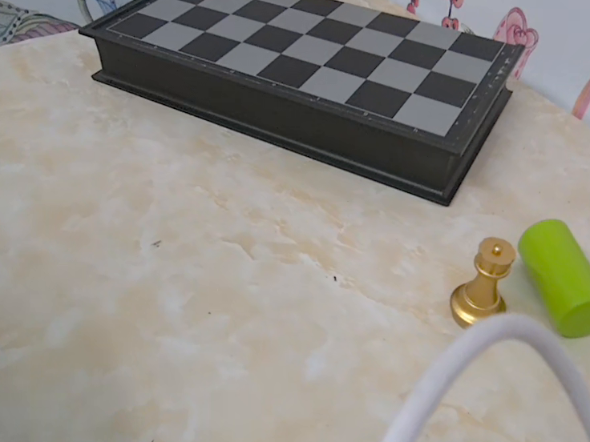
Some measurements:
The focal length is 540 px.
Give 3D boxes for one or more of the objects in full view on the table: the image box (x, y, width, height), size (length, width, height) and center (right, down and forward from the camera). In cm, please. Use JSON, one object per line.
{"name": "gold chess piece", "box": [450, 237, 66, 91], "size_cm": [2.4, 1.6, 4.5], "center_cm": [9.7, 3.5, 27.3]}

